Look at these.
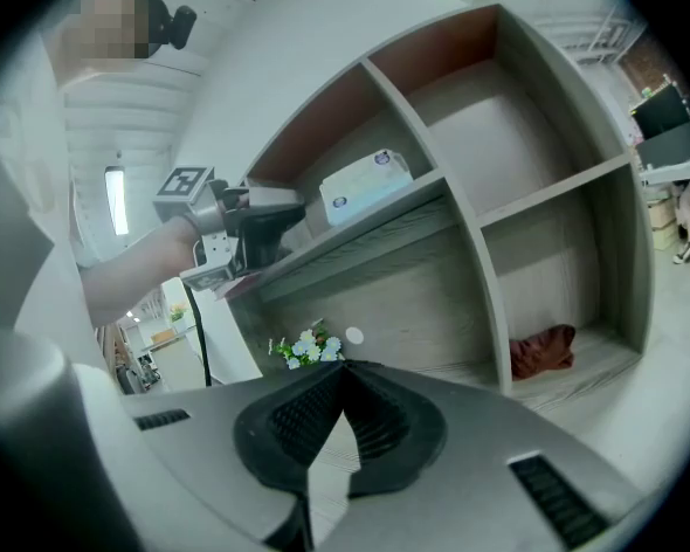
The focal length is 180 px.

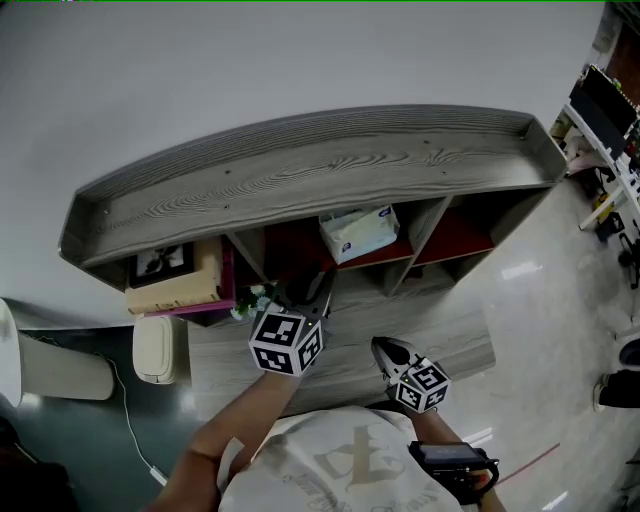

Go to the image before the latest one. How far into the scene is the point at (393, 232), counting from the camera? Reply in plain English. The point at (393, 232) sits about 12.5 inches away.
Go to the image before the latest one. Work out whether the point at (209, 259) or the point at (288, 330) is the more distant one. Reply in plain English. The point at (288, 330).
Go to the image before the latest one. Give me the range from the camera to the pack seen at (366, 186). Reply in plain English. Looks like 9.6 inches.
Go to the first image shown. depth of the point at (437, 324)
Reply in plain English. Close to 13.0 inches.
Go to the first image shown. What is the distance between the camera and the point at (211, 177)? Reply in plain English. That's 6.7 inches.
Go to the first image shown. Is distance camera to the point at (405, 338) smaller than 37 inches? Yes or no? Yes
